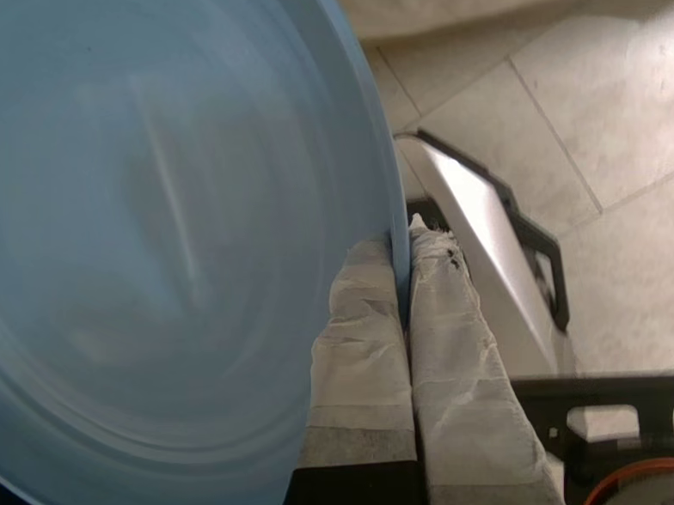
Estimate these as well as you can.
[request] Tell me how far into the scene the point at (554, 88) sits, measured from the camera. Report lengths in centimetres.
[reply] The picture puts the point at (554, 88) at a depth of 96.8 centimeters.
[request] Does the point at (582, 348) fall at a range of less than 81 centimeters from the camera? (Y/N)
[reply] N
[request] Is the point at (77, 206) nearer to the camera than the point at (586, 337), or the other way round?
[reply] Of the point at (586, 337) and the point at (77, 206), the one in front from the camera's view is the point at (77, 206).
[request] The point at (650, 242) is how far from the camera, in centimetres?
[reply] Looking through the camera, the point at (650, 242) is about 98.2 centimeters away.
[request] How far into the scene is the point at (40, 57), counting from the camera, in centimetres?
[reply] The point at (40, 57) has a depth from the camera of 17.5 centimeters.
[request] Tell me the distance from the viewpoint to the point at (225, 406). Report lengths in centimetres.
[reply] The depth at the point at (225, 406) is 18.6 centimeters.
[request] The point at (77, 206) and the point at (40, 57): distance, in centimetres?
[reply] distance from the point at (77, 206) to the point at (40, 57) is roughly 4.8 centimeters
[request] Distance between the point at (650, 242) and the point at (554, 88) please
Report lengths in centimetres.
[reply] The point at (650, 242) and the point at (554, 88) sit about 32.8 centimeters from each other.
